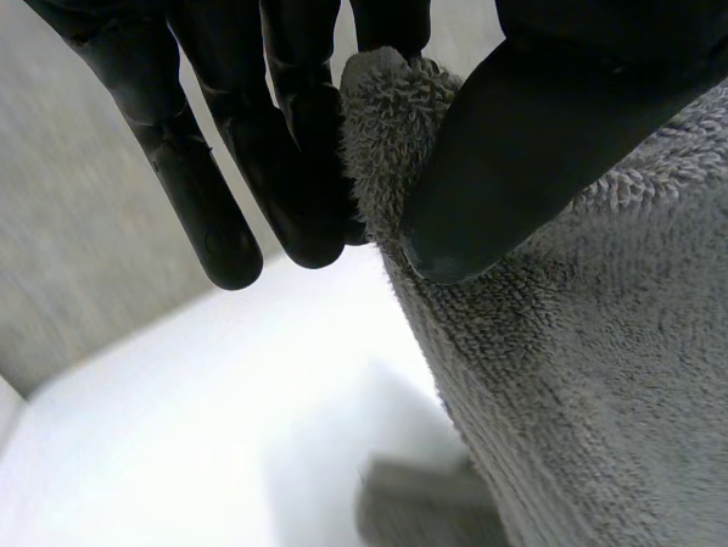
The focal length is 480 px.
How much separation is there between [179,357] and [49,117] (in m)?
0.348

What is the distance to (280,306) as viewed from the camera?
0.606 m

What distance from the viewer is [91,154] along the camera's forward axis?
634 mm

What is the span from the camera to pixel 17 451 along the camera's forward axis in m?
0.557

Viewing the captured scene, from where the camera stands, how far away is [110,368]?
65.0cm

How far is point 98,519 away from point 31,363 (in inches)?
15.27

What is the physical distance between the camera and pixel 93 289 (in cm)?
68.4

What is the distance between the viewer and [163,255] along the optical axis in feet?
2.313

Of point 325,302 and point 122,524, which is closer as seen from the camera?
point 122,524

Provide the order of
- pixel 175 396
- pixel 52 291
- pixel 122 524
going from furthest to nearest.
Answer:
pixel 52 291 → pixel 175 396 → pixel 122 524

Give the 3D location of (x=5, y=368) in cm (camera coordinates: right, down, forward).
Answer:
(-50.3, 13.3, 67.0)

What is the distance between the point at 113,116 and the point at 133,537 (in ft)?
1.679

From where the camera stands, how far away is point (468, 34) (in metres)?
0.769

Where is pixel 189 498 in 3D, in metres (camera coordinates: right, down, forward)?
(-0.138, 0.178, 0.377)

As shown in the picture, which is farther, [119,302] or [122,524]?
[119,302]

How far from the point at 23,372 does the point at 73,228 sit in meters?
0.223

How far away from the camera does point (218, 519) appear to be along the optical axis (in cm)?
34.8

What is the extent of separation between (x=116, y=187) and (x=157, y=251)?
0.105 meters

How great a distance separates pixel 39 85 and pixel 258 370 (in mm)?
454

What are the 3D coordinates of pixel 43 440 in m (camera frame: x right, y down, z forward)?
(-0.370, 0.193, 0.551)

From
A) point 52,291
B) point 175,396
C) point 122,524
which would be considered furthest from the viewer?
point 52,291

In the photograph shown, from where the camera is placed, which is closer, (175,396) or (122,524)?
(122,524)

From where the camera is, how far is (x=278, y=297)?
2.067 feet
